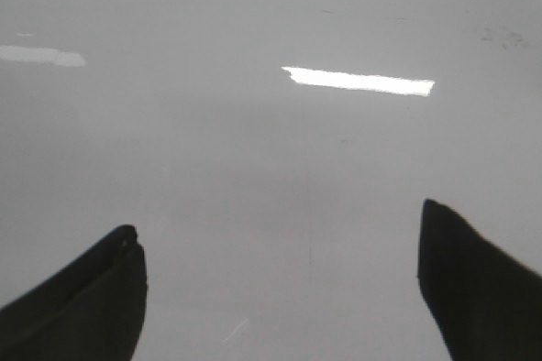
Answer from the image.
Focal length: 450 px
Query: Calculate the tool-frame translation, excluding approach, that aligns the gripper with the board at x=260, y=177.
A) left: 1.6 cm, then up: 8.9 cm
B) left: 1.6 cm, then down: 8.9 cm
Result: B
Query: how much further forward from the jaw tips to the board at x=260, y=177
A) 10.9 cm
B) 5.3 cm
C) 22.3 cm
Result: C
